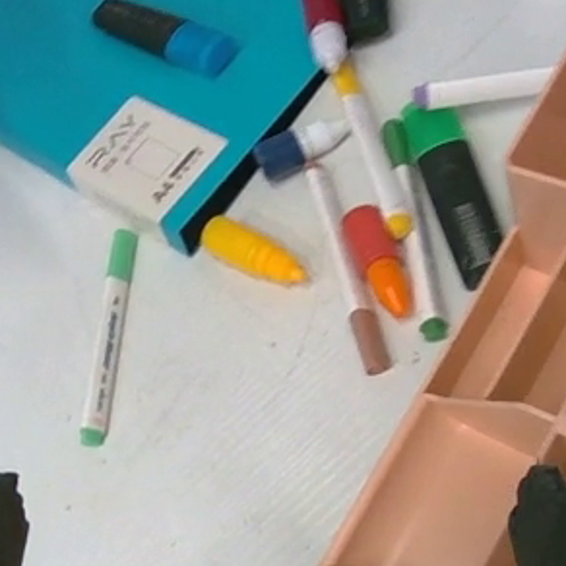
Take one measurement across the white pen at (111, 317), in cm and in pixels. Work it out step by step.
Actual size: about 12.3 cm
Edge pixels: (91, 446), (126, 230)
Size in pixels = sqrt((126 - 91)^2 + (446 - 230)^2) = 219 px
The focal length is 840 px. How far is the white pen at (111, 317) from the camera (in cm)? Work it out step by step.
Depth = focal length * actual size / size in pixels = 840 * 12.3 / 219 = 47.2 cm
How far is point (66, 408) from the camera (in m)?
0.45
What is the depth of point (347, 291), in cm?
39.9
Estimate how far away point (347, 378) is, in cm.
39.7
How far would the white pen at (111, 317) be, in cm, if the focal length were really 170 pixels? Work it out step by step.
Depth = focal length * actual size / size in pixels = 170 * 12.3 / 219 = 9.5 cm
